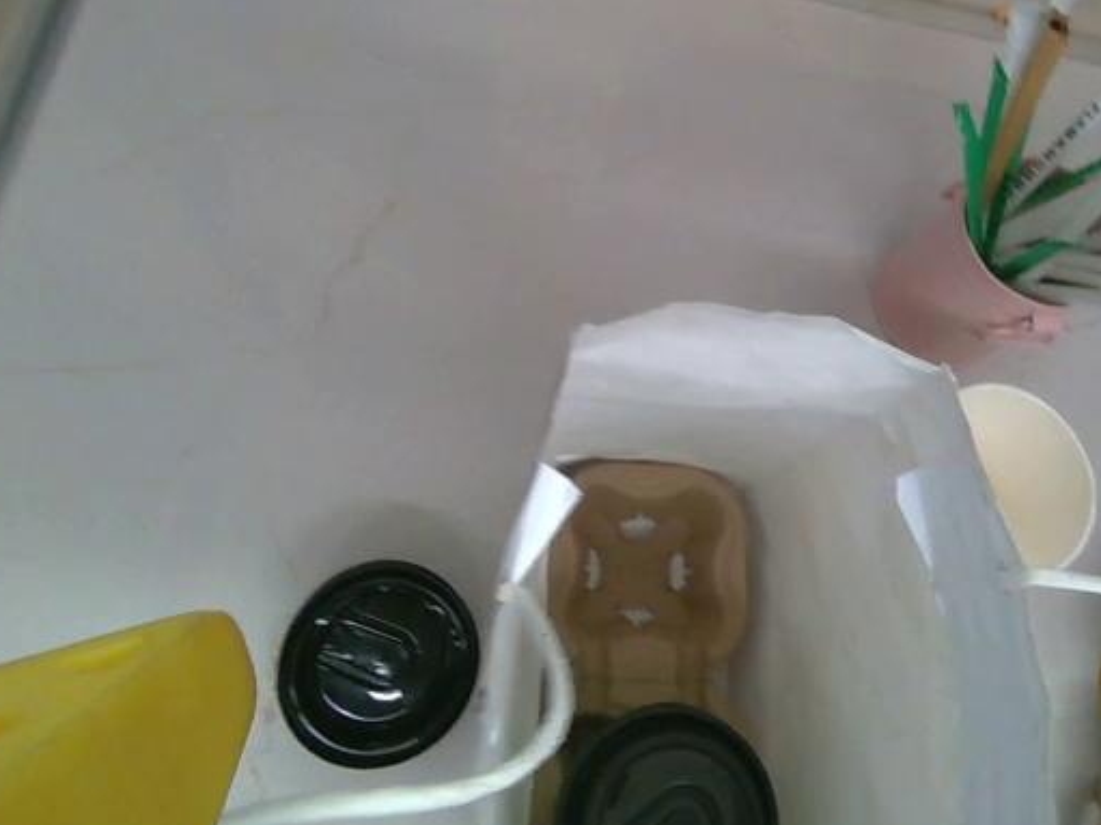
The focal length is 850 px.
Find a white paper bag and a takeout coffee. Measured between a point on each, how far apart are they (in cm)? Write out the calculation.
White paper bag: at (832, 472), depth ~ 33.7 cm
Takeout coffee: at (664, 800), depth ~ 32.0 cm
Offset in the image plane ~ 13.9 cm
Depth offset = 33.7 - 32.0 = 1.7 cm
Total distance = sqrt(offset in the image plane**2 + depth offset**2) = sqrt(13.9**2 + 1.7**2) = 14.0 cm
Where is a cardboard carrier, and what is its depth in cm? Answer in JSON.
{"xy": [640, 567], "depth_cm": 46.6}
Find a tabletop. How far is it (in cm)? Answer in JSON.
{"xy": [358, 190], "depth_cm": 50.8}
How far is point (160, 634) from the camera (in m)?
0.084
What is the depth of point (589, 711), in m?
0.404
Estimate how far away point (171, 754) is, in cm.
8.1
